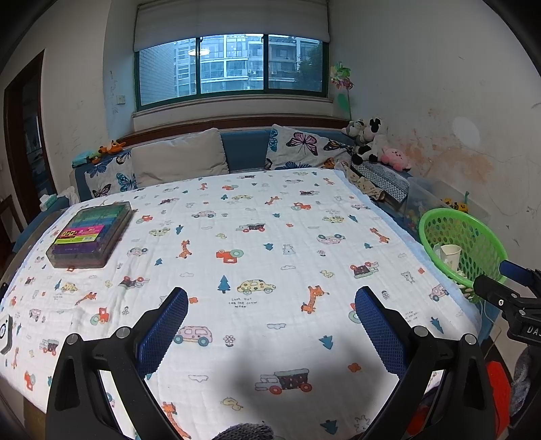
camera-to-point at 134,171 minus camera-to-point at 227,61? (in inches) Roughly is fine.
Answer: -20 inches
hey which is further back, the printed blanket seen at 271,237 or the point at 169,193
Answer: The point at 169,193
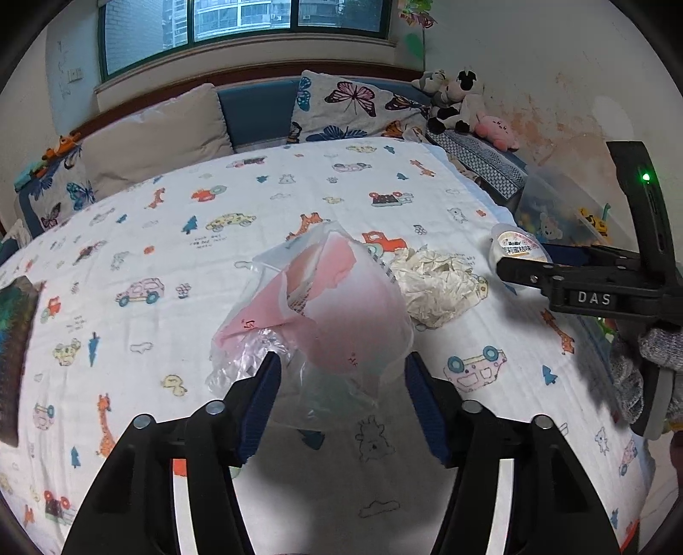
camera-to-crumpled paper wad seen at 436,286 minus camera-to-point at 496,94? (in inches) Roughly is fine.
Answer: -26 inches
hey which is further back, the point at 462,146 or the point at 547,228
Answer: The point at 462,146
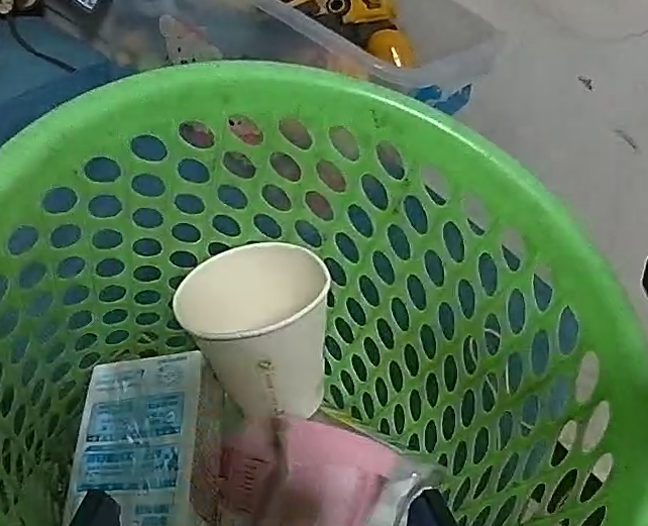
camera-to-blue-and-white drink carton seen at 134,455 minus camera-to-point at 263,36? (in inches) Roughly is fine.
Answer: -13 inches
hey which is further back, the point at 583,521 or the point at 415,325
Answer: The point at 415,325
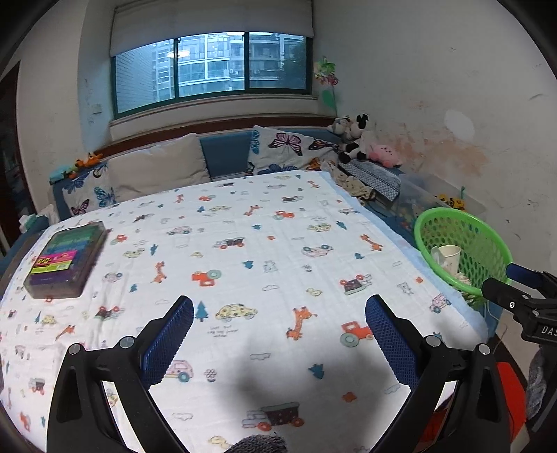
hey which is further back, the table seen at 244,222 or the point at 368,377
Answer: The table seen at 244,222
